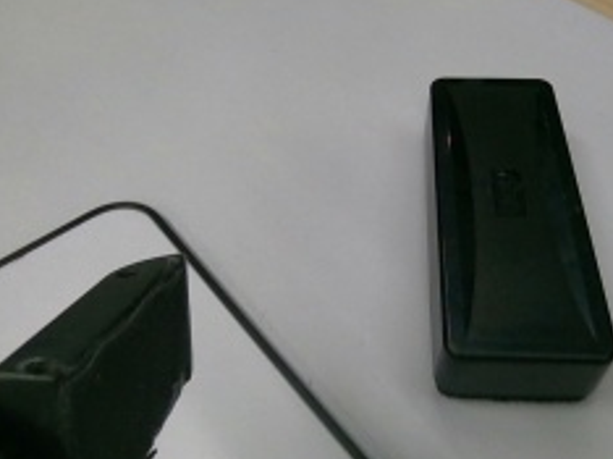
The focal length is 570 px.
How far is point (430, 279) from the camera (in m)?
0.195
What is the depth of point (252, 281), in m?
0.204
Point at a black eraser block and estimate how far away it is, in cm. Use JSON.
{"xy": [525, 339], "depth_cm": 15.8}
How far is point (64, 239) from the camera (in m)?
0.215
